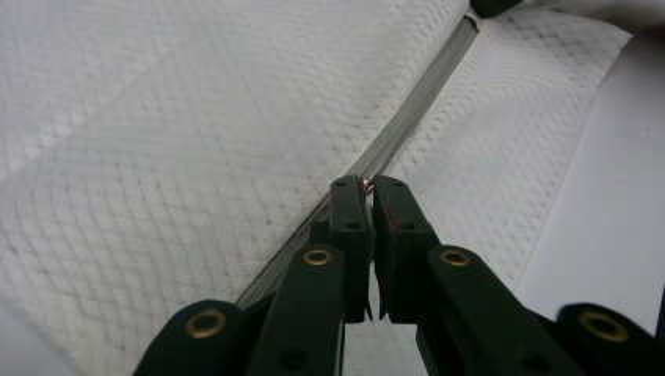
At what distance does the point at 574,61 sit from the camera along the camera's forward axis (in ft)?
0.654

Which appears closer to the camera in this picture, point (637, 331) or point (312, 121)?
point (637, 331)

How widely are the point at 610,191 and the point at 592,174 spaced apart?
0.040 feet

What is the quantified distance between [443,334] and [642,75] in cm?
25.0

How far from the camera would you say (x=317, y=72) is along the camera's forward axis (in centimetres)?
18.7

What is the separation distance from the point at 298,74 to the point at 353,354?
0.461ft

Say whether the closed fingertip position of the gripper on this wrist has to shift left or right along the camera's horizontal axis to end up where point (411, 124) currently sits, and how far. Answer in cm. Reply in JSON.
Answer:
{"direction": "right", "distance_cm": 3.2}

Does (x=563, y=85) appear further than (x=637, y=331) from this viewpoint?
Yes

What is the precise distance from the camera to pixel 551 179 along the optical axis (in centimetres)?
17.7

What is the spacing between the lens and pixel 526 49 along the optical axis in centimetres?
20.7

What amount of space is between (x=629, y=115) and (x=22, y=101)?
0.324 metres

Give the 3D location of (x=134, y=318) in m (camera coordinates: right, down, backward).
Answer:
(-0.075, 0.050, -0.128)

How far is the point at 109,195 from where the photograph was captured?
146 millimetres

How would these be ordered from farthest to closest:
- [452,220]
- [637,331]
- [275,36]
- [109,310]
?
1. [275,36]
2. [452,220]
3. [109,310]
4. [637,331]

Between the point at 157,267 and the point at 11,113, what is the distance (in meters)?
0.104

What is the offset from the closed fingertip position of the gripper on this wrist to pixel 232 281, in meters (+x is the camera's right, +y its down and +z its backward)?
(-0.050, 0.030, -0.023)

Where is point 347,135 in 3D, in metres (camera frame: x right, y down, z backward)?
(0.007, -0.026, -0.171)

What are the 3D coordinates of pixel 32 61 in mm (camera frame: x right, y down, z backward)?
(-150, -63, -169)

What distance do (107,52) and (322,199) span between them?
0.139 metres

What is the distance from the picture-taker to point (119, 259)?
136 millimetres

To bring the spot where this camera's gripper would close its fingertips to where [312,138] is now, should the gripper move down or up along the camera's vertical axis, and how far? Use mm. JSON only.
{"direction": "up", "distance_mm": 32}

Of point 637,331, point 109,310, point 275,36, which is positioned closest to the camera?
point 637,331

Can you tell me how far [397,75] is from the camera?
18.7 centimetres

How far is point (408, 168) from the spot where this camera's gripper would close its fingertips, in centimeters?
6.4

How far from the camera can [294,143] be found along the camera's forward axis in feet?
0.548

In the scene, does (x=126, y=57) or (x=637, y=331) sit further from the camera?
(x=126, y=57)

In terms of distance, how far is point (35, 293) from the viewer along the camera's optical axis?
0.128 m
